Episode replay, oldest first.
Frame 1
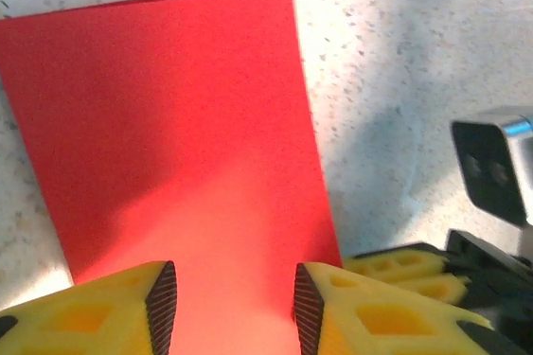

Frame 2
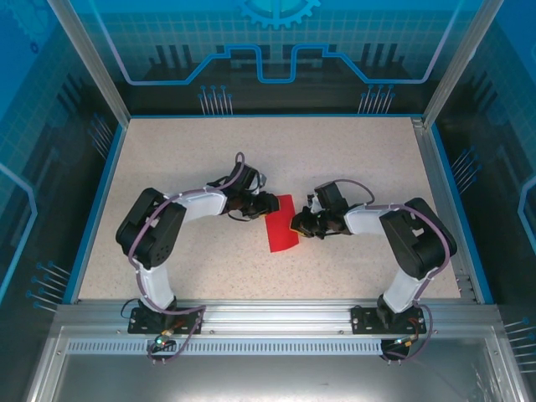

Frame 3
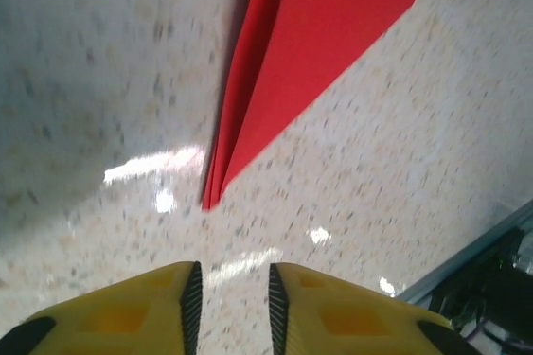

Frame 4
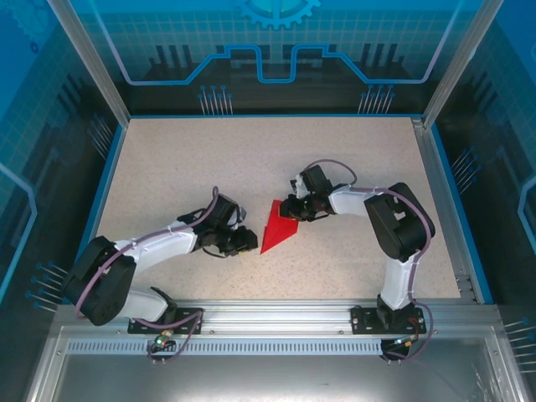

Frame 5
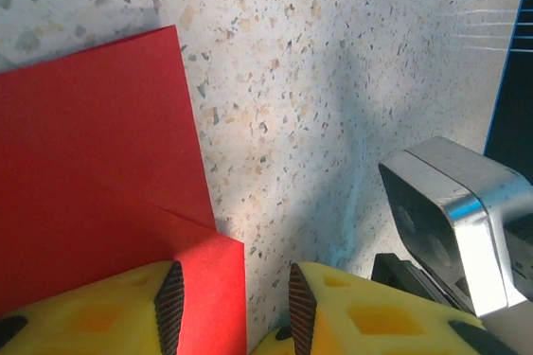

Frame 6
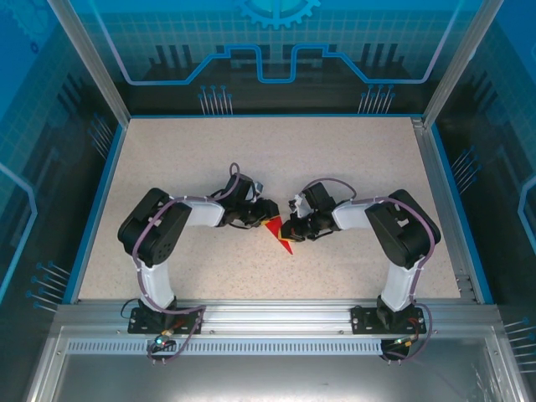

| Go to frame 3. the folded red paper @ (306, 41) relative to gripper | right by 0.026 m; up by 0.044 m; forward by 0.076 m |
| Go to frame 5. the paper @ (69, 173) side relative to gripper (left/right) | left |
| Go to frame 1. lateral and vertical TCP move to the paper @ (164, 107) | left by 0.021 m; up by 0.034 m |
